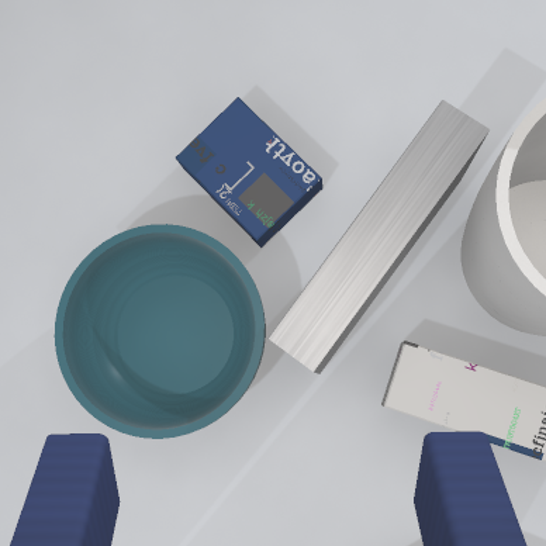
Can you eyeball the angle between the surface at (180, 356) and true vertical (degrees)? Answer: about 90°
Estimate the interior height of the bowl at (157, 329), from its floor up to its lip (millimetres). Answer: about 38 millimeters
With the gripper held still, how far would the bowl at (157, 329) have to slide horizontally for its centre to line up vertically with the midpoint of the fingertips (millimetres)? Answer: about 89 millimeters
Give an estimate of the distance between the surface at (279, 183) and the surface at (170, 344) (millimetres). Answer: about 106 millimeters
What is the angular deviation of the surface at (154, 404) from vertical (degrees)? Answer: about 42°
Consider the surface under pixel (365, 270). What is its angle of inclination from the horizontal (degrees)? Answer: about 0°
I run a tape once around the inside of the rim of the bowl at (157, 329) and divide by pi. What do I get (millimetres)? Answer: about 99 millimeters
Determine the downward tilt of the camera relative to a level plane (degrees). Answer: about 80°
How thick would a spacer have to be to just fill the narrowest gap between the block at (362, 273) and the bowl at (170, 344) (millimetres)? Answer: about 6 millimeters
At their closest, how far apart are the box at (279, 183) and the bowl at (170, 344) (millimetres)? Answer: about 16 millimeters
